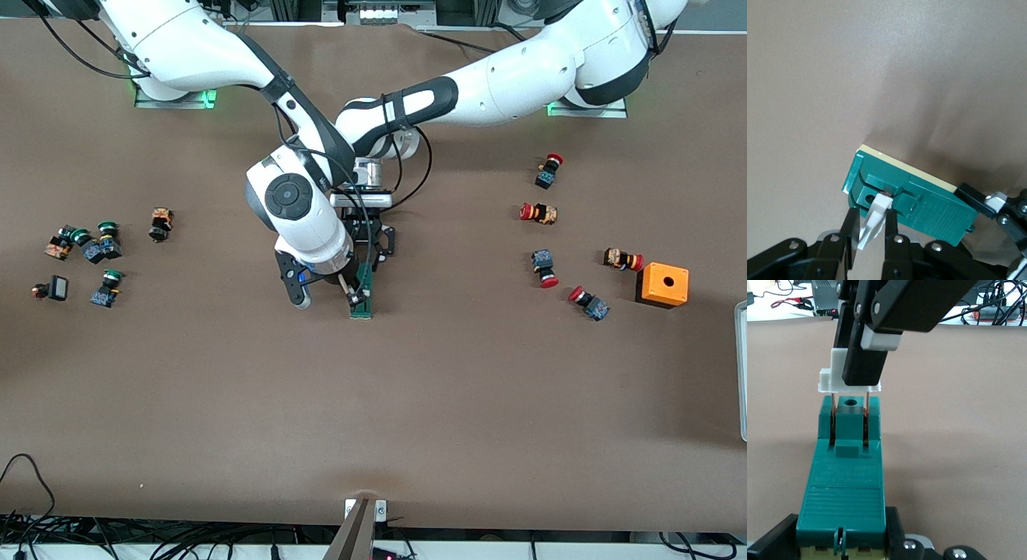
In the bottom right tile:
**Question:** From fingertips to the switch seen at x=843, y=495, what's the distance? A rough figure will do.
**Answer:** about 3 centimetres

